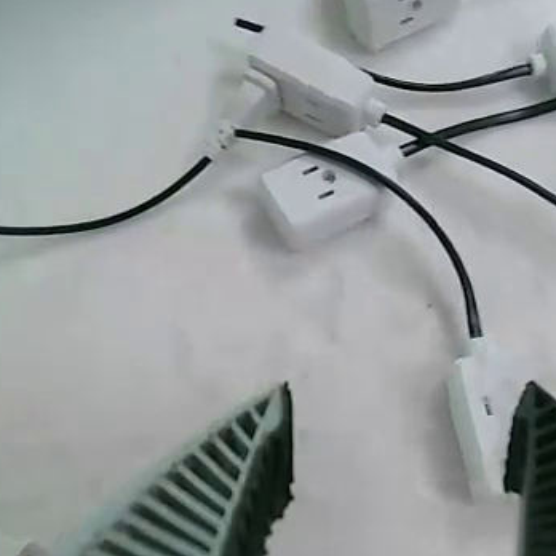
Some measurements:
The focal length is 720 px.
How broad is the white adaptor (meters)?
0.030
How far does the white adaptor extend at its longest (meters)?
0.059
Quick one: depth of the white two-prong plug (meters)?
0.254
